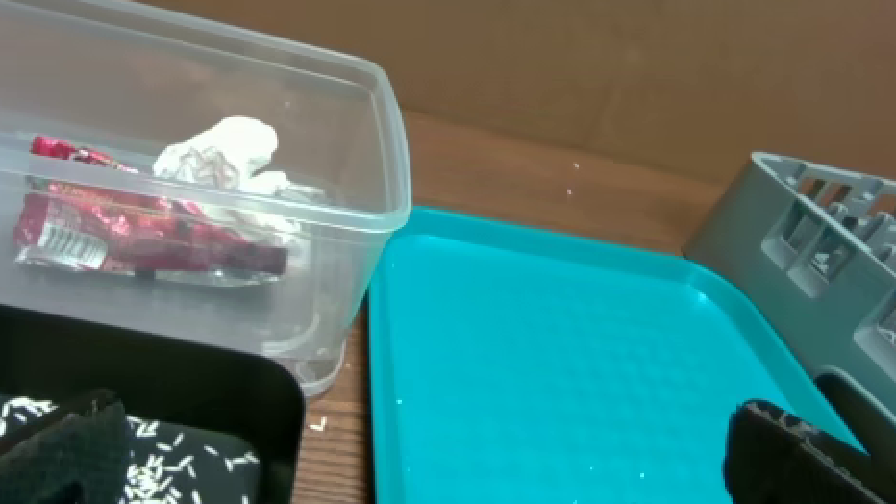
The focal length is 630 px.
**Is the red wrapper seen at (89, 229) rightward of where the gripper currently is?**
No.

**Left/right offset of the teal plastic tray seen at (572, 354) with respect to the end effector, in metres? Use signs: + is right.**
0.087

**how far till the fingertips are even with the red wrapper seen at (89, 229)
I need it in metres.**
0.135

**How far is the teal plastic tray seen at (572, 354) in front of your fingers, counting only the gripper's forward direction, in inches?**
9.2

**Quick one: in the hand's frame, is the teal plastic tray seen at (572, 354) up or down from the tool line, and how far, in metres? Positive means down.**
0.180

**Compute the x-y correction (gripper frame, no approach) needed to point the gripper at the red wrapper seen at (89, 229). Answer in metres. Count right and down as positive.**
-0.128, 0.039

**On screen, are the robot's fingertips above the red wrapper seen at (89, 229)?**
No.

